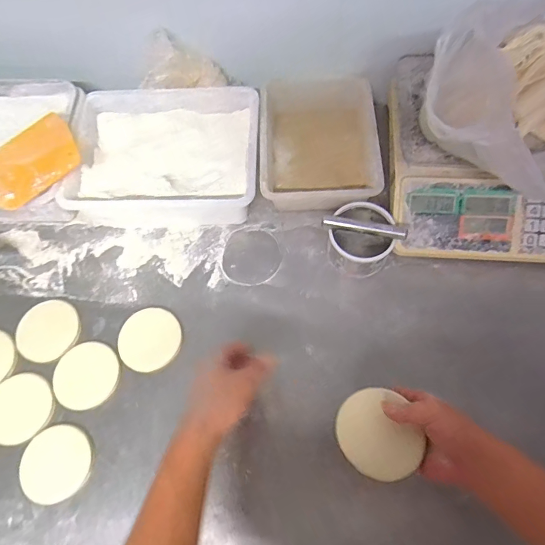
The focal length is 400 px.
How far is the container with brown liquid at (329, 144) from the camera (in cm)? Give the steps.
Edges: (321, 79), (321, 210)
Physical size ≈ 23.8 cm
Apparent size = 210 − 79 = 131 px
Depth = focal length × physical size ÷ apparent size = 400 × 23.8 ÷ 131 = 72.7 cm
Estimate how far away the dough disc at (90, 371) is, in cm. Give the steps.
Edges: (86, 342), (86, 410)
Physical size ≈ 10.7 cm
Apparent size = 410 − 342 = 68 px
Depth = focal length × physical size ÷ apparent size = 400 × 10.7 ÷ 68 = 62.9 cm
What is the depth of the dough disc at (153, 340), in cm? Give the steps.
Edges: (149, 307), (149, 373)
Physical size ≈ 10.6 cm
Apparent size = 373 − 307 = 66 px
Depth = focal length × physical size ÷ apparent size = 400 × 10.6 ÷ 66 = 64.2 cm
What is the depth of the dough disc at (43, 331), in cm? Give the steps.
Edges: (15, 331), (80, 331)
Physical size ≈ 10.6 cm
Apparent size = 80 − 15 = 65 px
Depth = focal length × physical size ÷ apparent size = 400 × 10.6 ÷ 65 = 65.2 cm
